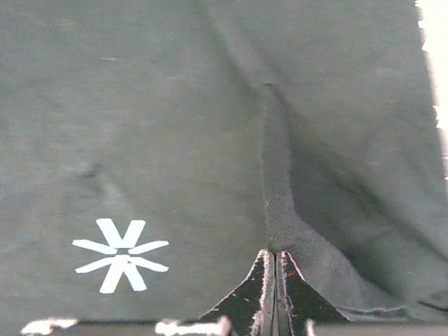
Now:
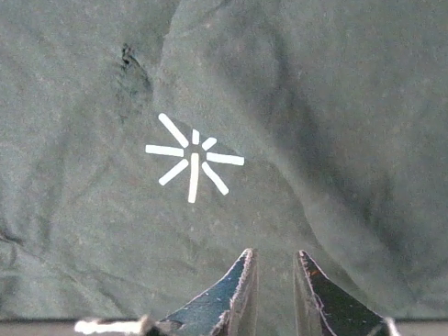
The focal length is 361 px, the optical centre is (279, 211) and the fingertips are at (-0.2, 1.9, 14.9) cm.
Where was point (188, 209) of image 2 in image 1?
[98, 298]
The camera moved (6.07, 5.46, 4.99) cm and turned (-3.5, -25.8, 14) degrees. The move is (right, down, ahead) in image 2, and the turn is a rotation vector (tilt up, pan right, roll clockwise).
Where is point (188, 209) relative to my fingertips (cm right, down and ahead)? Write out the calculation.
Match in image 1: (98, 298)
Lens distortion: small
Corrected for the turn = (98, 298) rotated by (3.5, 25.8, -14) degrees = (294, 286)
Shift in x = 294 - 188 = 106 px
Pixels from centre = 294 - 279 = 15 px
Depth = (focal length * move right - pixels from centre * move ahead) / shift = (361 * 6.07 - 15 * 4.99) / 106 = (2191.27 - 74.85) / 106 = 2116.42 / 106 = 20.0 cm
Right of the camera = (x - centre x) * depth / focal length = (188 - 279) * 20.0 / 361 = -5.0 cm
Down from the camera = (y - centre y) * depth / focal length = (209 - 211) * 20.0 / 361 = -0.1 cm
From the fingertips = (right, down, depth) - fingertips = (-5.0, -0.1, 20.0) - (-0.2, 1.9, 14.9) = (-4.8, -2.0, 5.1) cm
Would the fingertips close on that exact spot? no
